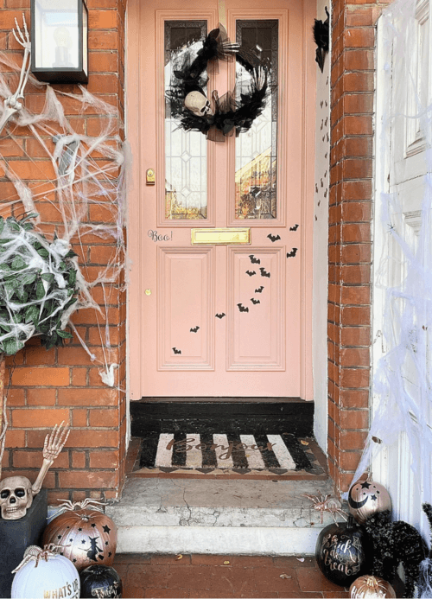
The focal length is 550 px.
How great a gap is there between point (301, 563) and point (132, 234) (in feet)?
6.28

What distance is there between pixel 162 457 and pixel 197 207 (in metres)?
1.42

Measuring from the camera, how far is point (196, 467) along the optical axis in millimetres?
2785

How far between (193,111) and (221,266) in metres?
0.89

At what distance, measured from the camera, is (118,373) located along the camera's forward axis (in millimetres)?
2449

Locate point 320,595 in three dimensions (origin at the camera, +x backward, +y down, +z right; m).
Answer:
(-2.11, 1.13, 0.40)

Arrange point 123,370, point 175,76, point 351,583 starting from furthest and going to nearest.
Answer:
1. point 175,76
2. point 123,370
3. point 351,583

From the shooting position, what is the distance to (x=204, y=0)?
3133mm

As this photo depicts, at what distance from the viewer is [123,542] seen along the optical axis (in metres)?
2.40

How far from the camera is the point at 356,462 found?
2.44 m

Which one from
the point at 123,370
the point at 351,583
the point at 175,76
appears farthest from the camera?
the point at 175,76

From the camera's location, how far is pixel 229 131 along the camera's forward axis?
125 inches

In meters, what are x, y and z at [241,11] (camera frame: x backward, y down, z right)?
(-3.14, -1.64, 0.14)

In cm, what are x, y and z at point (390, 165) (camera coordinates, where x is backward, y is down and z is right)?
(-227, -55, 72)

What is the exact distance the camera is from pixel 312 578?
223 cm

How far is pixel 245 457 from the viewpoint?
290cm

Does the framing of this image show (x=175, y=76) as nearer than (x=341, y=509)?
No

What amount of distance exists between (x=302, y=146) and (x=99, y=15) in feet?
4.38

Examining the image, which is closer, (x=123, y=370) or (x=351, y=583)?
(x=351, y=583)

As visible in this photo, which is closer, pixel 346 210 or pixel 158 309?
pixel 346 210

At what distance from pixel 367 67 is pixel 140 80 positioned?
4.45ft

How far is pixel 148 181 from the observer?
320cm

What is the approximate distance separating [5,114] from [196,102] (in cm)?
116
